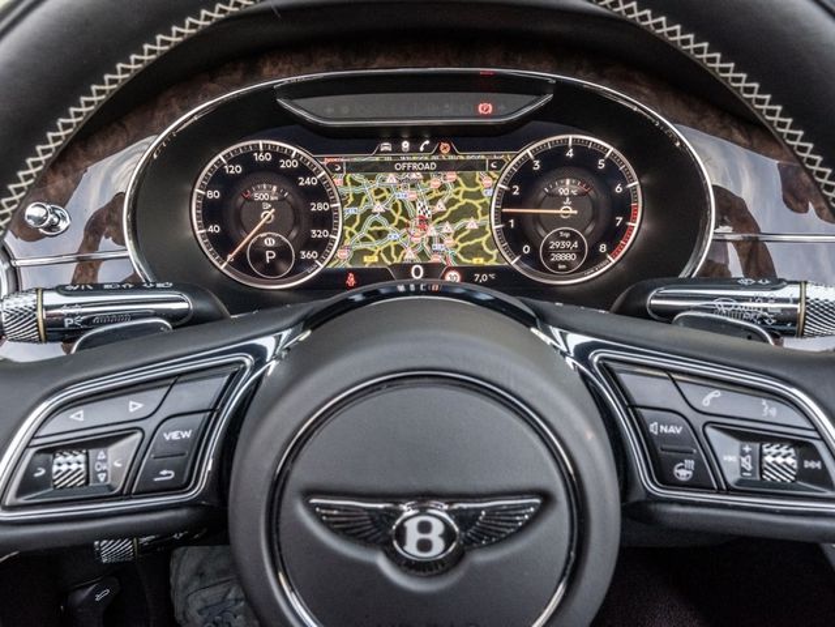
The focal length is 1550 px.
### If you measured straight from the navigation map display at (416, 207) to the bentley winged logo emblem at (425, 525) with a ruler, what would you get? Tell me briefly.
Just about 57.1 centimeters.

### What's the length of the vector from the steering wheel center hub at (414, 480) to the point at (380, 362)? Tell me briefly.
That's roughly 5.1 centimeters.

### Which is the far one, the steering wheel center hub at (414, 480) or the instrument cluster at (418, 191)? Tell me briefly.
Farther: the instrument cluster

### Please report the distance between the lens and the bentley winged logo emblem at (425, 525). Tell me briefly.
About 63.4 centimeters from the camera.

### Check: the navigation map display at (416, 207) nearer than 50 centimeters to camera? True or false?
false

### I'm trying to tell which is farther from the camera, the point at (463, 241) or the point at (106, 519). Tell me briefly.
the point at (463, 241)

